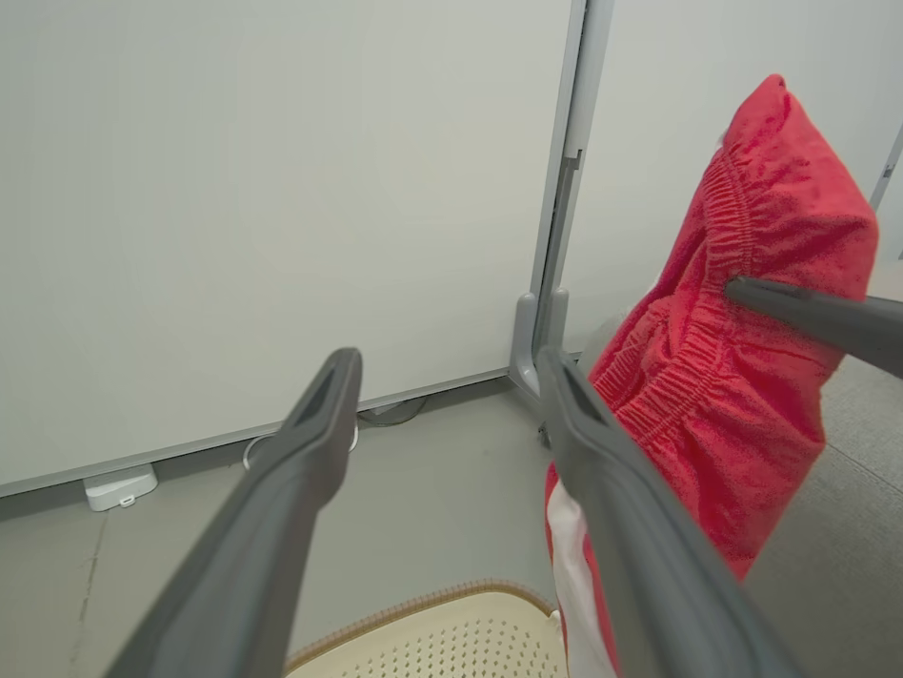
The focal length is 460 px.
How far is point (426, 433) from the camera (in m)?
0.876
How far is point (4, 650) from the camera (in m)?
0.490
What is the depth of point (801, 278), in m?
0.167
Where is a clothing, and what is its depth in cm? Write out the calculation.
Position in the image: (707, 375)
Endpoints: (662, 273), (834, 369)
Size in the image = sqrt((834 - 662)^2 + (369 - 273)^2) = 197 px
Physical size ≈ 7.8 cm
Depth = focal length * physical size / size in the image = 460 * 7.8 / 197 = 18.2 cm
